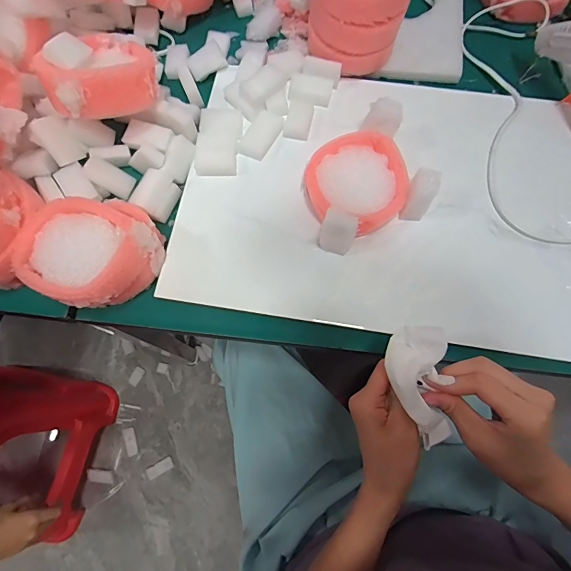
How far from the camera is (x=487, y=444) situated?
0.867 feet

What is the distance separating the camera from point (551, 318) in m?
0.353

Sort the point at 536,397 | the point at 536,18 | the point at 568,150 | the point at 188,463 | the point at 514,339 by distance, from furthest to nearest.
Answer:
the point at 188,463
the point at 536,18
the point at 568,150
the point at 514,339
the point at 536,397

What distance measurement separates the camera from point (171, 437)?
1032 mm

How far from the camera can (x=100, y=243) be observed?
33.2 centimetres

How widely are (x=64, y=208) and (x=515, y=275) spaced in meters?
0.428

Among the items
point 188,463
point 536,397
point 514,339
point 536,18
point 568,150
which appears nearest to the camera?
point 536,397

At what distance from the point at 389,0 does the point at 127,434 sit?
43.34 inches

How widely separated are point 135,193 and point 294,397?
31.9 centimetres

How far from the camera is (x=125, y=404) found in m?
1.073

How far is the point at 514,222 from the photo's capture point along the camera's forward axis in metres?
0.379

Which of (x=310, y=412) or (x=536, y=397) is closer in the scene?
(x=536, y=397)

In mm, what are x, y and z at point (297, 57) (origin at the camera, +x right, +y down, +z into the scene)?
(14, -263, 432)

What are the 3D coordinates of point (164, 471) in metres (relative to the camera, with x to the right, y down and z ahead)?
(-0.324, 0.496, 1.001)

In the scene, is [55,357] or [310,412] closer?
[310,412]

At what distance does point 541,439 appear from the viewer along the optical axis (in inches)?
9.71

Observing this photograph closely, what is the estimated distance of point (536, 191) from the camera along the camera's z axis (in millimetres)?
391

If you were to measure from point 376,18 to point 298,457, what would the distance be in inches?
19.55

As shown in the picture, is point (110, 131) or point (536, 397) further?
point (110, 131)

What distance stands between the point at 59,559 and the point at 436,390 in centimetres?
113.2

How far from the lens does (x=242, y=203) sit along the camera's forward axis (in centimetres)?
39.6

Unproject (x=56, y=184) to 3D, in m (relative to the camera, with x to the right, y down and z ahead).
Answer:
(-0.235, -0.104, 0.384)

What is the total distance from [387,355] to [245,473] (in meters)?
0.309
